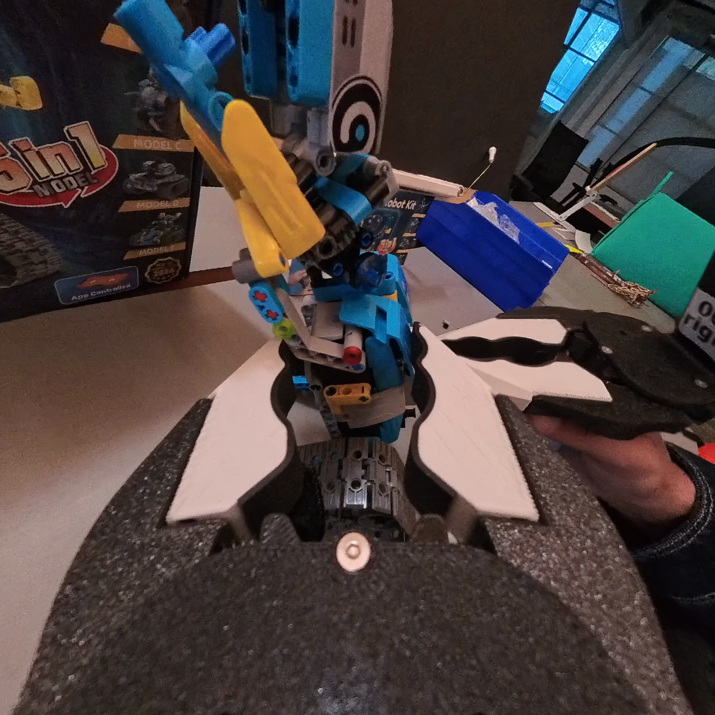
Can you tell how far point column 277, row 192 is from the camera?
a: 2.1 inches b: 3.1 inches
b: 3.1 inches
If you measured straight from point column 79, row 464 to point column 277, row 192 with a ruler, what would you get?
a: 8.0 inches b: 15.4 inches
a: 8.0 inches
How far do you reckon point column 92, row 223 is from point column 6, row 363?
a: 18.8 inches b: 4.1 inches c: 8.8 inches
b: 4.1 inches
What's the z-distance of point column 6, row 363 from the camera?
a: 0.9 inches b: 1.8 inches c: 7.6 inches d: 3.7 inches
c: 7.6 inches
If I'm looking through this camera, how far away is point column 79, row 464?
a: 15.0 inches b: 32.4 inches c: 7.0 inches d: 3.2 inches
c: 7.0 inches
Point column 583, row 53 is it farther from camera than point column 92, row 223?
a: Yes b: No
a: Yes
